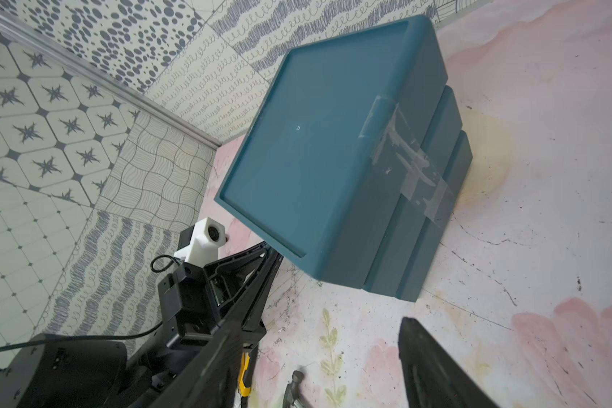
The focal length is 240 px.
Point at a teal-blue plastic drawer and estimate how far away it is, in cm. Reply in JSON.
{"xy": [305, 189], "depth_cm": 20.1}
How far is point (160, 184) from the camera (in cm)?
77.4
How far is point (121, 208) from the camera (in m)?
0.685
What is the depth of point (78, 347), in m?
0.186
